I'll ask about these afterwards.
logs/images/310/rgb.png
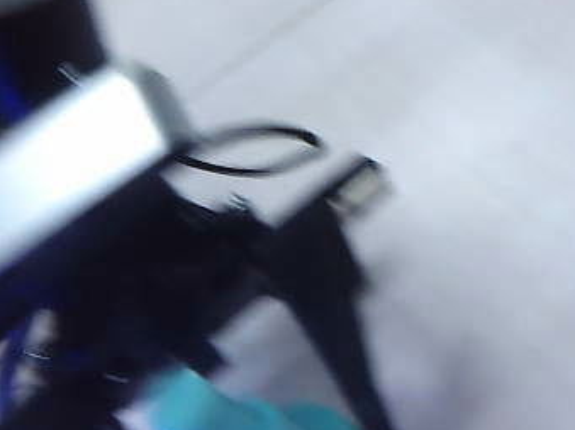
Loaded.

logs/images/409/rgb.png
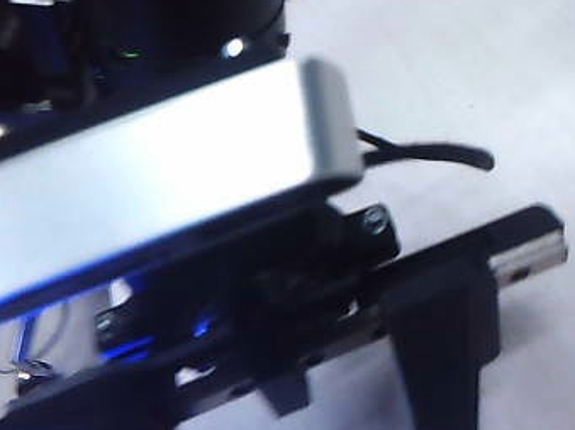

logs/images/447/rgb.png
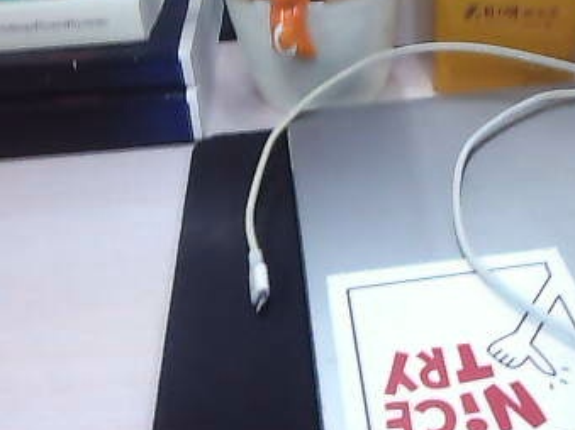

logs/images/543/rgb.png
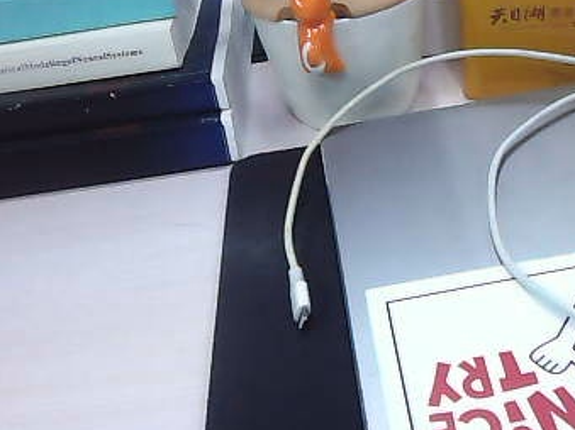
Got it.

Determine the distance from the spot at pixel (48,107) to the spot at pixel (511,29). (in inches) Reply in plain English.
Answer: They're about 10.0 in apart.
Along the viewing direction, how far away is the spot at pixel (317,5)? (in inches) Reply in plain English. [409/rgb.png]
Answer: It's 16.8 in away.
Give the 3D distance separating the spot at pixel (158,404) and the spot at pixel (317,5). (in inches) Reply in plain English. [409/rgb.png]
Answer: roughly 11.3 in
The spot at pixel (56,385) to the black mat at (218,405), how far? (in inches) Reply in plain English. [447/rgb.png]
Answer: 2.5 in or so.
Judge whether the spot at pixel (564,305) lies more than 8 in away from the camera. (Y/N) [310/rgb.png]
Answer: Y
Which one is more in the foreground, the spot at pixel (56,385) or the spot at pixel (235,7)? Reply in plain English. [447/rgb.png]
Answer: The spot at pixel (56,385).
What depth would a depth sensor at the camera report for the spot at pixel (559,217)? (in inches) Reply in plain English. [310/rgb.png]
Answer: 11.4 in, roughly.
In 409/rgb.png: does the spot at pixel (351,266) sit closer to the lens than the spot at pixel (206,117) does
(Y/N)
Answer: N
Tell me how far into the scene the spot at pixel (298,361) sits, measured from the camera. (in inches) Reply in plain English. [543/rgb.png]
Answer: Roughly 11.9 in.
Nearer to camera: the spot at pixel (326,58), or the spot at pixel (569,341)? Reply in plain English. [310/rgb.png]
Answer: Pretty sure it's the spot at pixel (569,341).
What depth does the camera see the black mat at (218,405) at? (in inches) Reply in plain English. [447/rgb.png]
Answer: Approximately 11.0 in.
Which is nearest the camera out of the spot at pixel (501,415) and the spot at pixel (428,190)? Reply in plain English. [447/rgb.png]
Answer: Pretty sure it's the spot at pixel (501,415).
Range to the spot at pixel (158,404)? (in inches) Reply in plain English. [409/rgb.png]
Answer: It's roughly 7.7 in from the lens.
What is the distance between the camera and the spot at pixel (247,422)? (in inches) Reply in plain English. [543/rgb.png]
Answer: Around 11.2 in.
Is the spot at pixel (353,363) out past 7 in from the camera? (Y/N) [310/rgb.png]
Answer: Y
